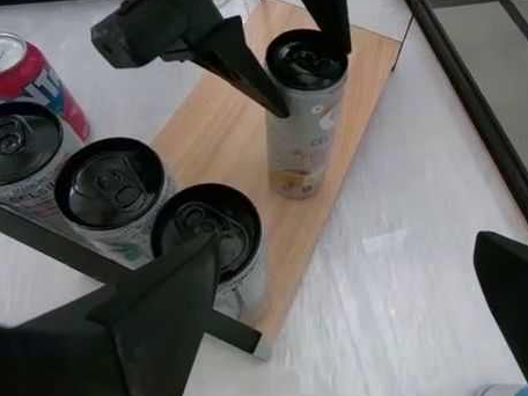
Q1. A box must be placed so both the silver can near <14, 144> and the neighbour can near <114, 189> are to its right in the image. Which one should it sit just beside, the silver can near <14, 144> or the neighbour can near <114, 189>?
A1. the silver can

Q2. If a pan meant to centre the silver can near <14, 144> went the right way but far too far, which edge of the view would the silver can near <14, 144> drift toward, left or right?
A2. right

